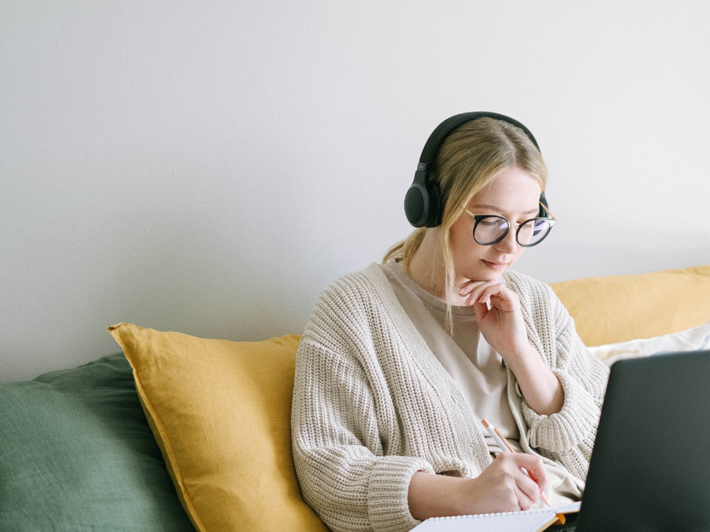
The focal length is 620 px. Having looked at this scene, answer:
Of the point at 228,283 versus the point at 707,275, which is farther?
the point at 707,275

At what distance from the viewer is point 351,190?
5.36 ft

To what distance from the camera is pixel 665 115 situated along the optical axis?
2.04 metres

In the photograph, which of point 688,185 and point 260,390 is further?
point 688,185

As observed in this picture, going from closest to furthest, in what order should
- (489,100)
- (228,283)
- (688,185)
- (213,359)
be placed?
1. (213,359)
2. (228,283)
3. (489,100)
4. (688,185)

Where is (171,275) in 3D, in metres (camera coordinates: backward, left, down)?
(-1.41, 0.42, 0.02)

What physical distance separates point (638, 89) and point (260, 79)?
1.25 meters

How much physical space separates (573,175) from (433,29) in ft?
2.14

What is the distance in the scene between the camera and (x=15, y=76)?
1187 mm

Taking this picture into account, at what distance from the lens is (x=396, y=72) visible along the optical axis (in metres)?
1.63

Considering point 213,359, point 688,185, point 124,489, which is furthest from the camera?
point 688,185

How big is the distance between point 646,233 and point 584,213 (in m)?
0.28

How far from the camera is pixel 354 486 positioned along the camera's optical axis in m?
1.05

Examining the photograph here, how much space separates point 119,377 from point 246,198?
52cm

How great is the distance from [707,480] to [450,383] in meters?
0.56

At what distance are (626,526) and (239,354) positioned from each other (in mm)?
788

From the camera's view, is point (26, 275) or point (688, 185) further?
point (688, 185)

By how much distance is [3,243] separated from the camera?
1208mm

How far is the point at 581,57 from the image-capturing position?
6.19 feet

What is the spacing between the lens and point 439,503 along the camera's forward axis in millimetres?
984

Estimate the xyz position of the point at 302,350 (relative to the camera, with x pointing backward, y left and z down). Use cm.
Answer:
(-120, 10, 17)

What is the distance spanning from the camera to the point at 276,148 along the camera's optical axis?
1.50 m

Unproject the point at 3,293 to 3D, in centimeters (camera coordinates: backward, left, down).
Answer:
(-122, 70, 6)
